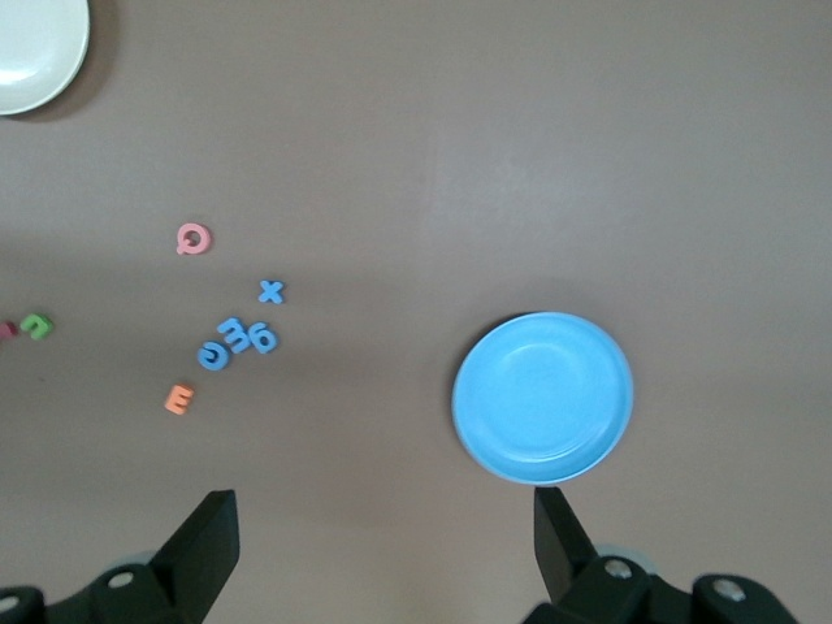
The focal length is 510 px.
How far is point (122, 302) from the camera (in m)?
0.559
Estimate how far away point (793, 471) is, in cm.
59.7
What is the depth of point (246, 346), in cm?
56.1
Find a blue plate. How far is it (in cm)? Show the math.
Pixel: (544, 384)
Endpoints: (479, 462), (606, 334)
Apparent size = sqrt((606 - 479)**2 + (462 - 334)**2) = 180 px
Real size ~ 20.1 cm
Distance from the camera = focal length * real size / apparent size = 510 * 20.1 / 180 = 57.0 cm
